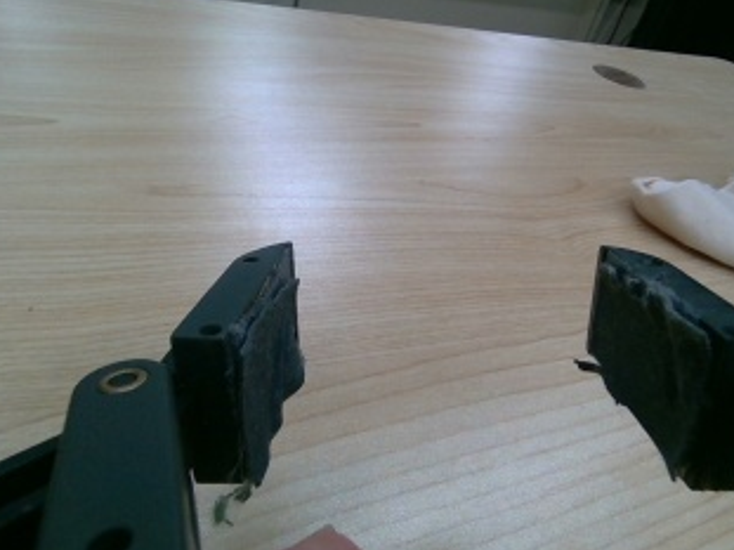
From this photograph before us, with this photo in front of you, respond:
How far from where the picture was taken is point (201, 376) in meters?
0.072

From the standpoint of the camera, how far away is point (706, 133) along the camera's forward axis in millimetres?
379

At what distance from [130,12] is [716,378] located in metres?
0.372

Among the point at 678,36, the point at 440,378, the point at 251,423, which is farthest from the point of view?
the point at 678,36

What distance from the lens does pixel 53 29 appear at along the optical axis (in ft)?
0.944

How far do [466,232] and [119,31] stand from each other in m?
0.239

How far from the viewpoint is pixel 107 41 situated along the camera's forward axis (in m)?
0.289

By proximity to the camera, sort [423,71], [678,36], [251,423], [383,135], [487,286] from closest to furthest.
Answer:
1. [251,423]
2. [487,286]
3. [383,135]
4. [423,71]
5. [678,36]

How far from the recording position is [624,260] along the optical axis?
0.090m

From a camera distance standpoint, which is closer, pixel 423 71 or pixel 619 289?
pixel 619 289

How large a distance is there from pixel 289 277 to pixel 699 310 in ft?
0.227

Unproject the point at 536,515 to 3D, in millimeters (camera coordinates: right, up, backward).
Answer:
(44, -62, -130)

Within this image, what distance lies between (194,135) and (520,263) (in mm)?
154

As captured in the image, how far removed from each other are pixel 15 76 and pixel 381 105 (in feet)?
0.587

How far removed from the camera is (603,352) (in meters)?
0.094

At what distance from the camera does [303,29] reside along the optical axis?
367 mm

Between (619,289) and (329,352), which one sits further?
(329,352)

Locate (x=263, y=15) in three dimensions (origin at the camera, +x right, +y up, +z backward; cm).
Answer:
(-7.4, 18.8, -37.2)

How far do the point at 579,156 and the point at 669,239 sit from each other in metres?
0.077

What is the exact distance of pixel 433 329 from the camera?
173mm

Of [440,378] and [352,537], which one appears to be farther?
[440,378]

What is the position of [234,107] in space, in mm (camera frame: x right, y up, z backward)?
(-66, 85, -262)

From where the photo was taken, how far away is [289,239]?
19.4 cm
